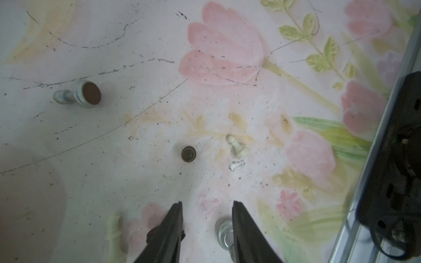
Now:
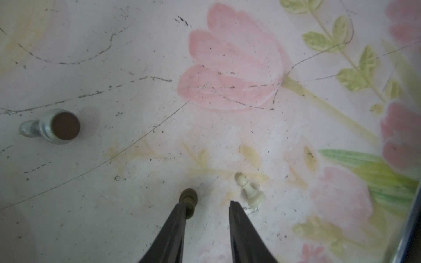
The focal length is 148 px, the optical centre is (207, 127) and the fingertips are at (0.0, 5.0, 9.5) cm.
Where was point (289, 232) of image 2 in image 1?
[269, 181]
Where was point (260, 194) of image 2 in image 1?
[246, 150]
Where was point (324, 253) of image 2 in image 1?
[298, 197]
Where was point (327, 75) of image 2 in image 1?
[299, 59]
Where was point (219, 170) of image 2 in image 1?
[213, 132]
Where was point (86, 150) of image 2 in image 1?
[106, 115]
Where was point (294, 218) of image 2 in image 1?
[273, 170]
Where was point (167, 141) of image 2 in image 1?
[171, 109]
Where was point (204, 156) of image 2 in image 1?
[201, 121]
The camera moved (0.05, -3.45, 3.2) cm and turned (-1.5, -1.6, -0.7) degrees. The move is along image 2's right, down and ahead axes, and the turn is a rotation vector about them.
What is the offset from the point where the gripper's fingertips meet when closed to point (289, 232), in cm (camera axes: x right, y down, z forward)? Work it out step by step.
In image 1: (269, 181)
Lens distortion: small
Without the rotation = (269, 181) rotated by (1.5, 1.6, 0.7) degrees = (273, 178)
Disparity in y = 178 − 232 = -54 px
Pixels from centre = 178 − 127 = 51 px
Depth = (focal length × move down − pixels from centre × move ahead) / disparity = (148 × (-3.45) − 51 × 3.2) / (-54) = (-510.6 − 163.2) / (-54) = -673.8 / (-54) = 12.5 cm
Right of the camera ≈ 6.9 cm
Down from the camera ≈ 8.3 cm
From the fingertips = (right, down, depth) − fingertips = (6.9, 8.3, 12.5) − (0.0, 5.0, 9.5) = (6.9, 3.3, 3.0) cm
Between the fingers? no
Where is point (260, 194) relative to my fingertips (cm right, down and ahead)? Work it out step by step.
In image 1: (246, 150)
Lens distortion: small
Without the rotation = (246, 150) rotated by (1.5, 1.6, 0.7) degrees = (250, 147)
Disparity in y = 147 − 194 = -47 px
Pixels from centre = 147 − 127 = 20 px
Depth = (focal length × move down − pixels from centre × move ahead) / disparity = (148 × (-3.45) − 20 × 3.2) / (-47) = (-510.6 − 64) / (-47) = -574.6 / (-47) = 12.2 cm
Right of the camera ≈ 4.4 cm
Down from the camera ≈ 5.2 cm
From the fingertips = (right, down, depth) − fingertips = (4.4, 5.2, 12.2) − (0.0, 5.0, 9.5) = (4.4, 0.2, 2.7) cm
Between the fingers? no
